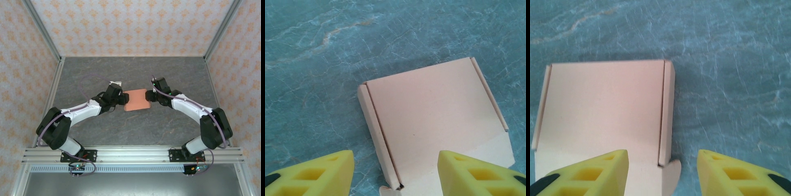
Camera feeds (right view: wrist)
[request] whether the box at pixel (607, 110) is farther from the viewer than the spot at pixel (559, 61)
[reply] nope
[request] How much is the distance from the box at pixel (607, 110) to the spot at pixel (556, 106)? Use cm. Answer in a sentence.
[reply] I get 6.5 cm.
[request] Depth to the spot at pixel (556, 106), please. Use cm. Tell me briefly.
[reply] Roughly 17.9 cm.
[request] What's the distance between the spot at pixel (655, 83) and the spot at pixel (677, 15)? Use cm. Tell me briefly.
[reply] roughly 11.5 cm
